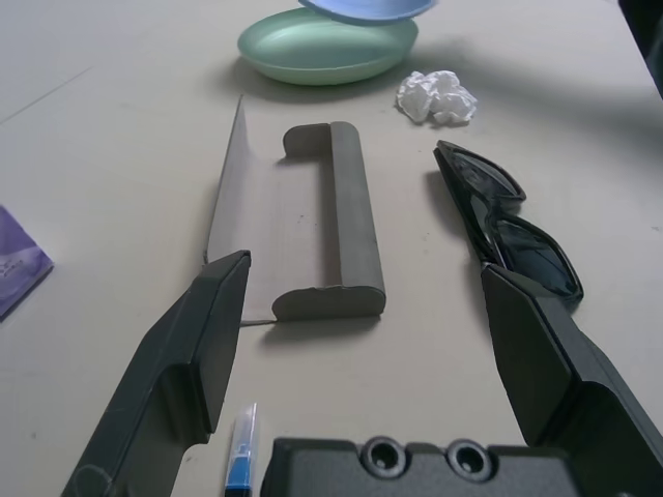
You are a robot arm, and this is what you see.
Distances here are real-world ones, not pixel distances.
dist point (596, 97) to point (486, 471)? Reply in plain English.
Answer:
Roughly 408 mm in a straight line.
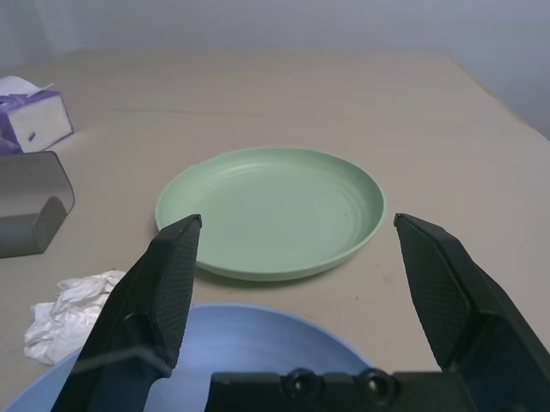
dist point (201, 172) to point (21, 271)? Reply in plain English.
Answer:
Roughly 172 mm in a straight line.
